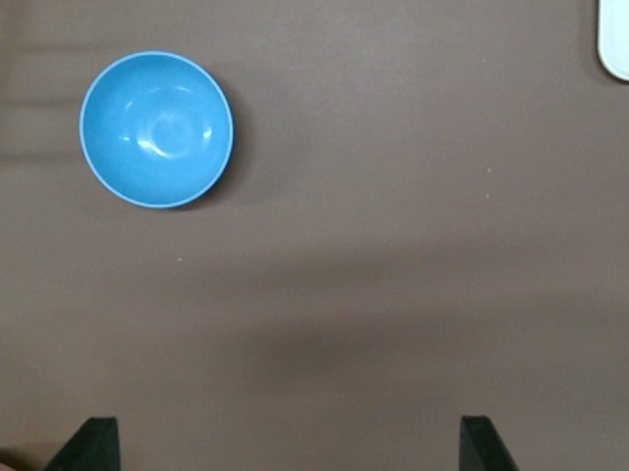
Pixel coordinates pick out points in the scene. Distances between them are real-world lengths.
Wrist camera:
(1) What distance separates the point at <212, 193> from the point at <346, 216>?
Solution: 13.0 cm
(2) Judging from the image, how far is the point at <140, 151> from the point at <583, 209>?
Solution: 41.9 cm
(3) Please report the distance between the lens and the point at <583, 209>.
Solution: 53.6 cm
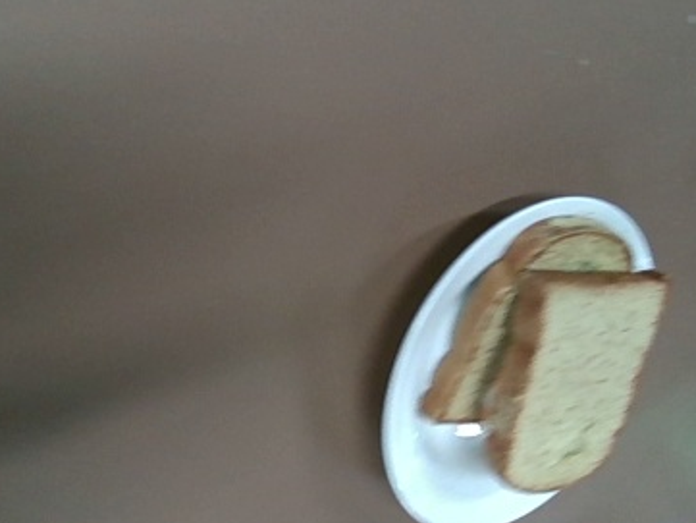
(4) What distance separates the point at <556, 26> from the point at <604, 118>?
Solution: 7.5 cm
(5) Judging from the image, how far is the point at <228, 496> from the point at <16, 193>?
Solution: 19.5 cm
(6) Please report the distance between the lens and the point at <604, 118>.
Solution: 47.9 cm
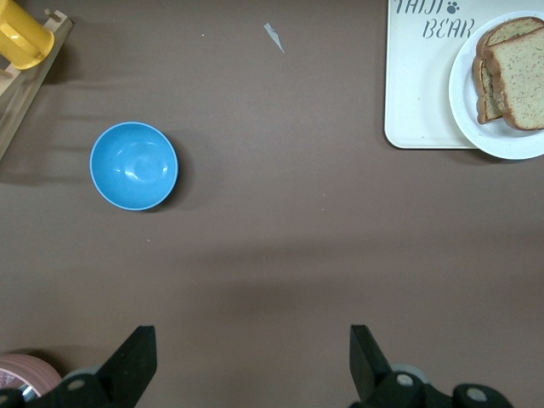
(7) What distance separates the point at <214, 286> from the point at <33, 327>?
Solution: 32.9 cm
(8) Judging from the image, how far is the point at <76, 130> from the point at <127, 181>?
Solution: 12.4 cm
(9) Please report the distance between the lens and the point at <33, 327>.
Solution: 57.3 cm
